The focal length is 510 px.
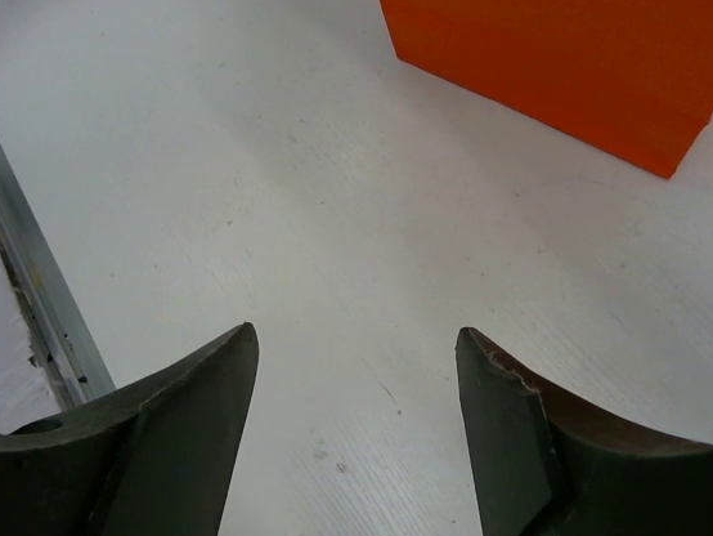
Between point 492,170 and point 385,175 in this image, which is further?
point 385,175

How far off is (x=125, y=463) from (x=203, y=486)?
1.43 inches

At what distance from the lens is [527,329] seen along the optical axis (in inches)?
11.61

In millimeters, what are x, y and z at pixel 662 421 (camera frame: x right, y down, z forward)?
(165, 83, 260)

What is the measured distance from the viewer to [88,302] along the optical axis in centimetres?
39.2

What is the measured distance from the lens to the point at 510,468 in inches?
3.62

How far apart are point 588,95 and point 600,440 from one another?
0.884ft

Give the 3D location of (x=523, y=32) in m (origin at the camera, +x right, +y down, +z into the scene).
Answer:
(0.093, -0.131, 0.279)

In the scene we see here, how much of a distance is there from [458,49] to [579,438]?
0.31 meters

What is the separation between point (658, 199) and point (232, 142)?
30.2 cm

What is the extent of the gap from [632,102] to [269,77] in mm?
267

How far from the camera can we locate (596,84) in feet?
0.90

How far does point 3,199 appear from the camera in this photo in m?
0.45

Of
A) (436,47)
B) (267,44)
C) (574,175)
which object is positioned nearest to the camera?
(574,175)

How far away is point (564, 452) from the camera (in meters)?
0.07

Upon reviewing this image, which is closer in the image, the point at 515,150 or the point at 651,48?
the point at 651,48

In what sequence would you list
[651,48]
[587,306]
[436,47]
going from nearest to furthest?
[651,48] < [587,306] < [436,47]

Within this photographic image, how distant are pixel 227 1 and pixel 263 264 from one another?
251 mm

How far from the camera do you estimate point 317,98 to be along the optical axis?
1.278 feet

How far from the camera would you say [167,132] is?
0.42 metres

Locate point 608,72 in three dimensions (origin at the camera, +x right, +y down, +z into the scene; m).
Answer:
(0.133, -0.103, 0.263)

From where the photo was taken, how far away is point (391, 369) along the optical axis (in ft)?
1.02
